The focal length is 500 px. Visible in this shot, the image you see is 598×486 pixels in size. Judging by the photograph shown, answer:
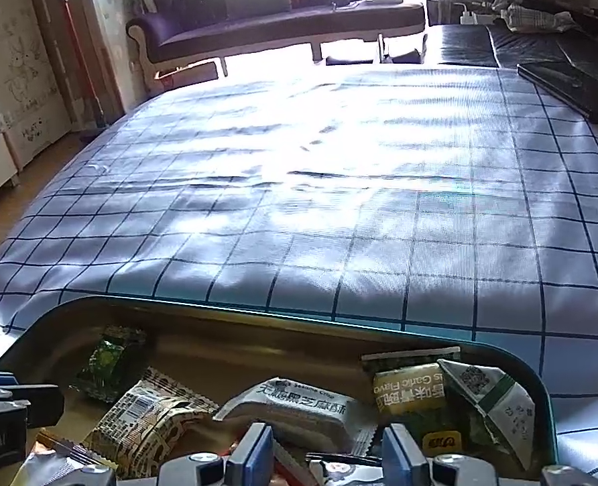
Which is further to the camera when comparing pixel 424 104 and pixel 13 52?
pixel 13 52

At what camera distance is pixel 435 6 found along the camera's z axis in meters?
2.39

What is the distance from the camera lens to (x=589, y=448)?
18.3 centimetres

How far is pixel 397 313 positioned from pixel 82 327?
19.8cm

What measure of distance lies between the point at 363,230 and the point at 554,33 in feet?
5.96

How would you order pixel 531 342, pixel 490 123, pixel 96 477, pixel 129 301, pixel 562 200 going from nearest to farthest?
1. pixel 96 477
2. pixel 531 342
3. pixel 129 301
4. pixel 562 200
5. pixel 490 123

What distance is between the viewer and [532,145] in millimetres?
401

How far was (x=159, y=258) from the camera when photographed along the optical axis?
0.35 m

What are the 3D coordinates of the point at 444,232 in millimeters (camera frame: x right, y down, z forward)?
(95, -8, 322)

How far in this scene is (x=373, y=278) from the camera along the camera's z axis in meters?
0.30

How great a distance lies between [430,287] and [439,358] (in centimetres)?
6.3

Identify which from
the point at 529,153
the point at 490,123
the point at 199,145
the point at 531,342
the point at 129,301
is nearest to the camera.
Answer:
the point at 531,342

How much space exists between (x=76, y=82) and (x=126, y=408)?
291.9cm

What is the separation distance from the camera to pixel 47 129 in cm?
267.3

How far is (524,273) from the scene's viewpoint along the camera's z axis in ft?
0.91

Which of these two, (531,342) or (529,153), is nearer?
(531,342)

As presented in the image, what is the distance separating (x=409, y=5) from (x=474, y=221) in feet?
8.42

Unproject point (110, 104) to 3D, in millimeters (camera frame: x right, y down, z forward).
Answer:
(-1093, -833, 2720)

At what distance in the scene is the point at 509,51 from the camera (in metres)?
1.57

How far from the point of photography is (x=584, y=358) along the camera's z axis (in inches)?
8.99

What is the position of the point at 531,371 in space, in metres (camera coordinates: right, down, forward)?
(0.110, 0.058, 0.212)

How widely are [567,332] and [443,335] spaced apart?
0.230ft

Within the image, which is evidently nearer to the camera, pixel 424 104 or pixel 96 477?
pixel 96 477
